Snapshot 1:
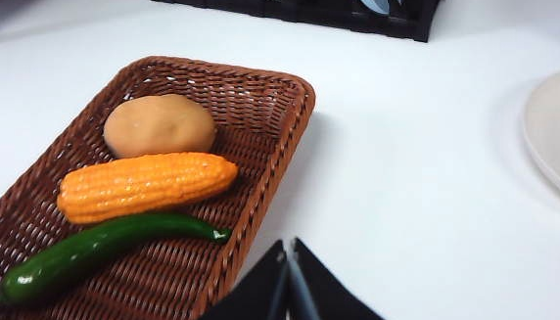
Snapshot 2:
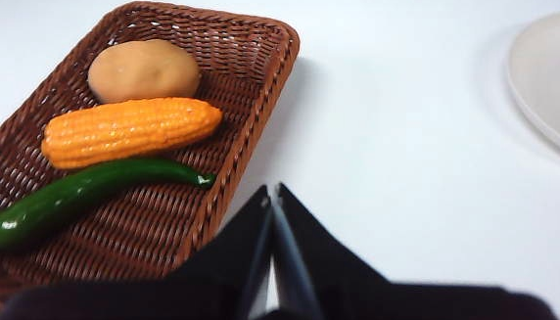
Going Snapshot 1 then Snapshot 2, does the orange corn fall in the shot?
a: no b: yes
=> a
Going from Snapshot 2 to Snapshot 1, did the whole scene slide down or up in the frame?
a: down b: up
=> a
